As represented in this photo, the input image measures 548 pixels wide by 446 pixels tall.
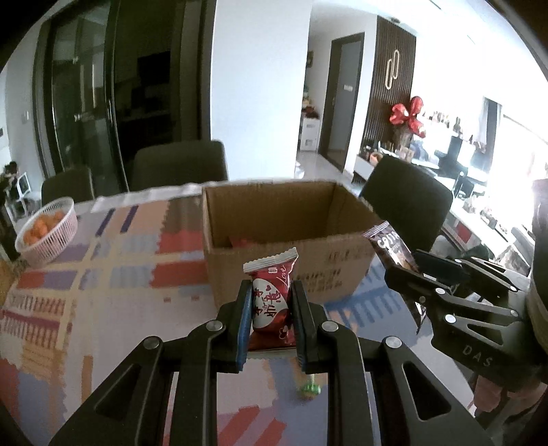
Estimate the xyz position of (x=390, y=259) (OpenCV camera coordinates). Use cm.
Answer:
(8.8, 2.0, 13.8)

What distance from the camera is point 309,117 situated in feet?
10.597

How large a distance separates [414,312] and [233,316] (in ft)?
0.440

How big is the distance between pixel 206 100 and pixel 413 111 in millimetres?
2501

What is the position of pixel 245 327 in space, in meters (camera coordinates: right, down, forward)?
(-0.011, 0.039, 0.081)

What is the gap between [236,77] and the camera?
1.020 m

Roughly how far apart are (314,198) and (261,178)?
47.50 inches

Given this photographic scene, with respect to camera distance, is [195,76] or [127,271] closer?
[127,271]

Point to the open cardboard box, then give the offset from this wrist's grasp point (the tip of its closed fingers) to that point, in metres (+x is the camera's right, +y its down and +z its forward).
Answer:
(326, 267), offset (0.071, 0.009, 0.130)

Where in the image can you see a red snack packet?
[272,294]

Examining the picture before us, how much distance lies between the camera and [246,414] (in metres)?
0.190

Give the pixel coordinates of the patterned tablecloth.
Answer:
(102, 292)

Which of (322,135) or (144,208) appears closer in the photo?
(144,208)

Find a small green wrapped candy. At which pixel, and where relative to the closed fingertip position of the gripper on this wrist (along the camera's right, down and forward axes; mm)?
[310, 389], offset (47, 156, 72)

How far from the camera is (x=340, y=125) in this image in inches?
116.68

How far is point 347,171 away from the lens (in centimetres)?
267.8

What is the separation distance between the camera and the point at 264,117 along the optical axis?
1233 mm

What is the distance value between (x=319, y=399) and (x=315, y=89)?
13.491 ft

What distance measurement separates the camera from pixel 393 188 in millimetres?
717

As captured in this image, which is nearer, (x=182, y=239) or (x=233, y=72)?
(x=182, y=239)

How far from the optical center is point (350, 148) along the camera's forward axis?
249.2cm
